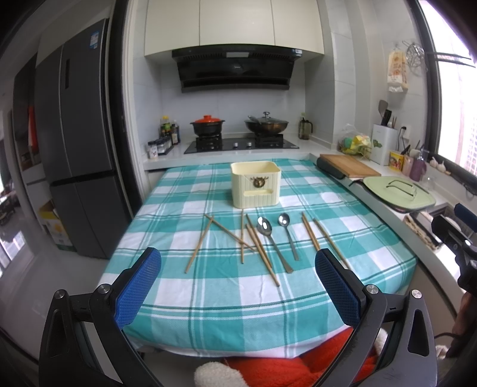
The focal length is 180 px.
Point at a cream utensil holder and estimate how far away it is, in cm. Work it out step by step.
Location: (255, 180)
Edges: (232, 185), (279, 183)
Size in pixels = sqrt((279 - 232)**2 + (185 - 183)**2) = 47 px
Physical size ~ 15.7 cm
Distance = focal length * physical size / size in pixels = 180 * 15.7 / 47 = 60.1 cm
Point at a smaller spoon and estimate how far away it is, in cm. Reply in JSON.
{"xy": [283, 219], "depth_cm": 53.2}
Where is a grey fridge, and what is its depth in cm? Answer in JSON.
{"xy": [101, 198], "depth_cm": 100.0}
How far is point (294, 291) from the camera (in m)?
0.324
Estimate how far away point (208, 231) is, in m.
0.516
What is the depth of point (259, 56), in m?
1.026
